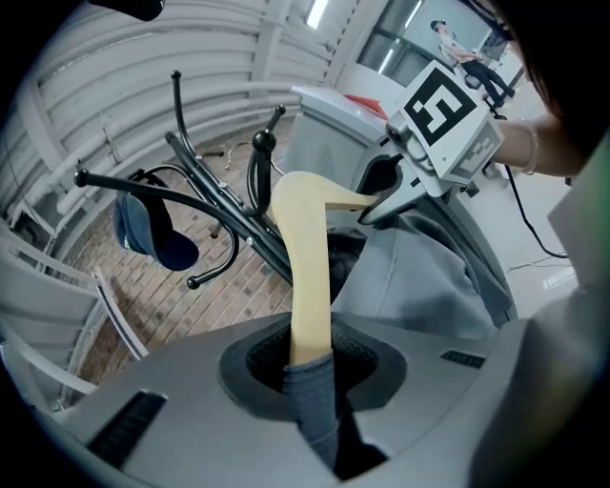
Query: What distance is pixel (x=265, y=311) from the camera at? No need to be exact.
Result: Approx. 0.58 metres.
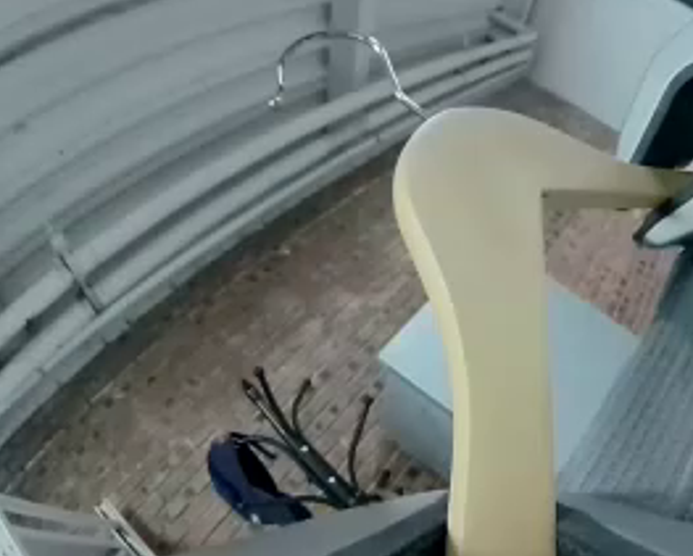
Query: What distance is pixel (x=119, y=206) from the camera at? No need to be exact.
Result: Approx. 1.75 metres.
